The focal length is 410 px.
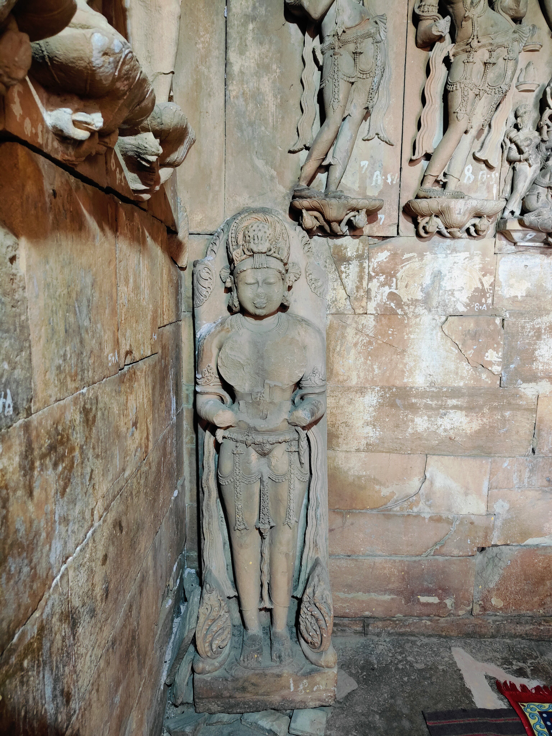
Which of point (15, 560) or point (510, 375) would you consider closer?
point (15, 560)

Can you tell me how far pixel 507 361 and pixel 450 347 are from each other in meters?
0.48

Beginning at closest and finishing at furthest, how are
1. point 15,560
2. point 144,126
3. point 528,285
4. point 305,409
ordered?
point 15,560 → point 144,126 → point 305,409 → point 528,285

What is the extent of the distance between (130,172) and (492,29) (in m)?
2.70

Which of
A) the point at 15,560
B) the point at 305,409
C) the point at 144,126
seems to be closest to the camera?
the point at 15,560

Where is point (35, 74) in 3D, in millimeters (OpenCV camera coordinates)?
(-650, -795, 1110)

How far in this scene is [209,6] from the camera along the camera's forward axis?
9.64 ft

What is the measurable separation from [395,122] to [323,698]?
4099 millimetres

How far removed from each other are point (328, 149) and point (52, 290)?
2395 mm

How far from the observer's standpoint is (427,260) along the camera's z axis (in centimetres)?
317

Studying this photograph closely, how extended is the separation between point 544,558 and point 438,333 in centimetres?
211

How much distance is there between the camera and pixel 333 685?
9.08 ft

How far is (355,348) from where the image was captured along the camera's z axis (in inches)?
128

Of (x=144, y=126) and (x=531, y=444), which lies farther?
(x=531, y=444)

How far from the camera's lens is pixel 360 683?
306cm

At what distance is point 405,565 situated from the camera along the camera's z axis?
3.43 metres

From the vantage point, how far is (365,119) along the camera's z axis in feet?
9.96

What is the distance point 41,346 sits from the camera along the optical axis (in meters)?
1.30

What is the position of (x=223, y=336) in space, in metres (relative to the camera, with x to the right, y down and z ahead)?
(-0.36, -0.22, 2.84)

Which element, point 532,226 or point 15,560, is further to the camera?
point 532,226

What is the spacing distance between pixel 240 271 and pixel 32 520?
6.25 ft

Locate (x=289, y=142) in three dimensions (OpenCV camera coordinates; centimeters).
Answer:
(10, -169, 307)

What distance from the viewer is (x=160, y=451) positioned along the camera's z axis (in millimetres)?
2680
